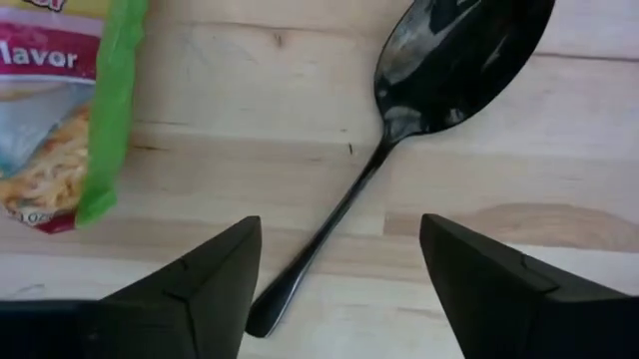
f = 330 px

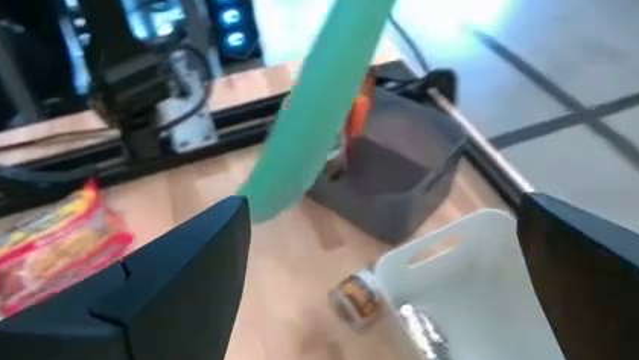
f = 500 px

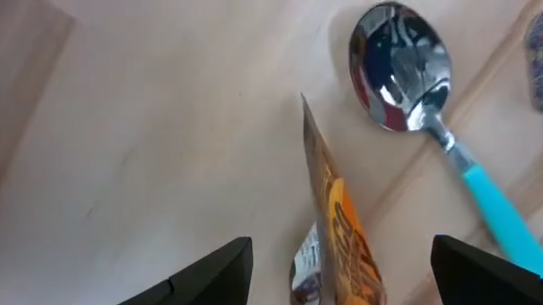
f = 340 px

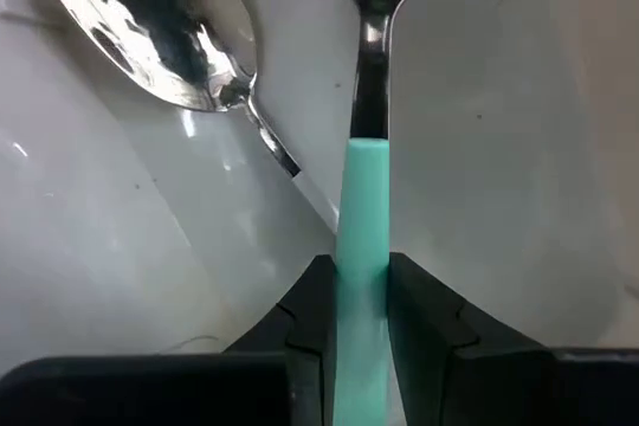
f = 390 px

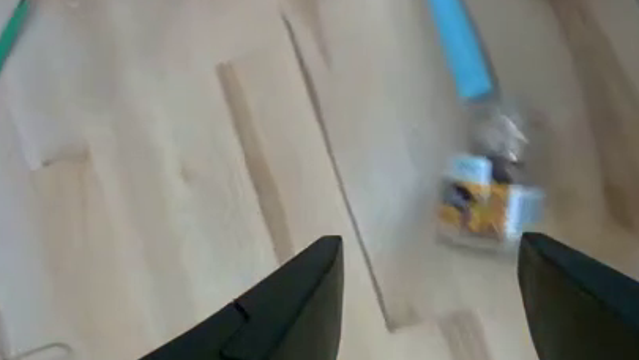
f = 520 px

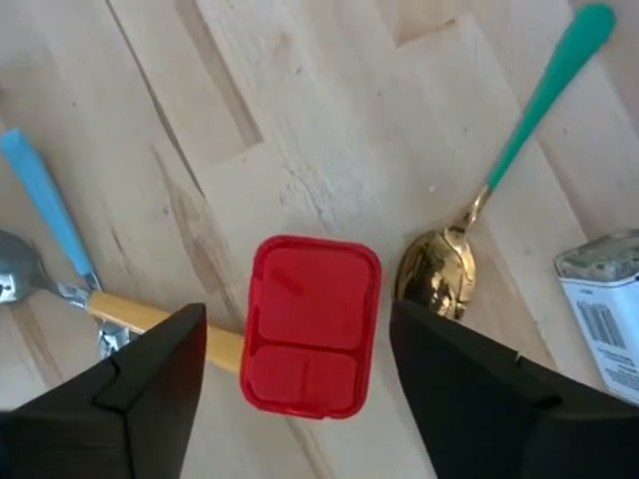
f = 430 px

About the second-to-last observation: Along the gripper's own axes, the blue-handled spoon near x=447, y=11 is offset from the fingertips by 1 centimeter to the right, 4 centimeters up and 14 centimeters forward.
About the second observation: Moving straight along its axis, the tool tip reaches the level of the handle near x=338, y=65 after 2 centimeters.
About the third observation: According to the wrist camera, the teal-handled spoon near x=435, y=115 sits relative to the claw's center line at 4 centimeters up.
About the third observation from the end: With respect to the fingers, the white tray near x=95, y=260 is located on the left.
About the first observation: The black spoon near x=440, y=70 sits 7 centimeters from the gripper's fingertips.
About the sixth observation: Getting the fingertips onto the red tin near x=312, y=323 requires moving 1 centimeter to the right, 3 centimeters down and 4 centimeters forward.
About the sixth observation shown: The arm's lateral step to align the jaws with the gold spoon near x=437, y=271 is 8 centimeters to the right.
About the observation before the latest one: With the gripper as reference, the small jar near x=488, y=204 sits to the right.
